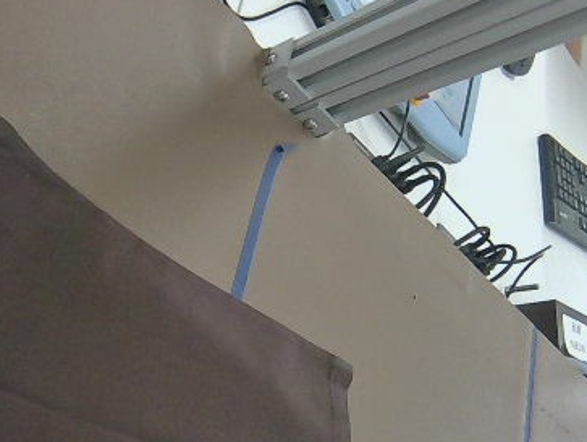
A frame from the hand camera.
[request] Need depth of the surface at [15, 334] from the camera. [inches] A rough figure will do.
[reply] About 13 in.
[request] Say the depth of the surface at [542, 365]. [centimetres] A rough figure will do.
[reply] About 79 cm.
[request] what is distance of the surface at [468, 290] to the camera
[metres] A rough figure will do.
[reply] About 0.70 m.
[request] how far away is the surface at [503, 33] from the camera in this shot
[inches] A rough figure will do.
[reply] About 17 in.
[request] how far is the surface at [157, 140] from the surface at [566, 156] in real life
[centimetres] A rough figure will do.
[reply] About 94 cm.
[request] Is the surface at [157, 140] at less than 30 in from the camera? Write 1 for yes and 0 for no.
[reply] 1
